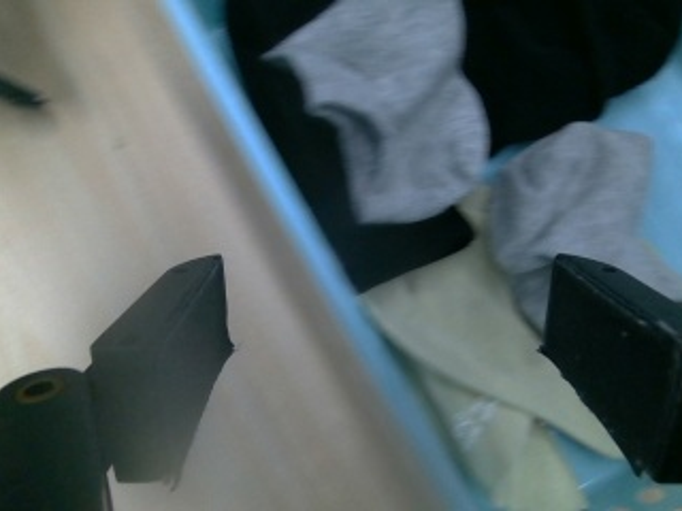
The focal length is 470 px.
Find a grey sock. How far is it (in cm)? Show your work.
Position in the image: (570, 188)
Edges: (498, 260), (640, 214)
Size in pixels = √((640 - 498)² + (260 - 214)²) = 149 px
True size ≈ 6.0 cm
Depth = focal length · true size / size in pixels = 470 · 6.0 / 149 = 18.9 cm
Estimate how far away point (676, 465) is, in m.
0.069
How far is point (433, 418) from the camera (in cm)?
18.8
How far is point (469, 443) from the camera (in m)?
0.184
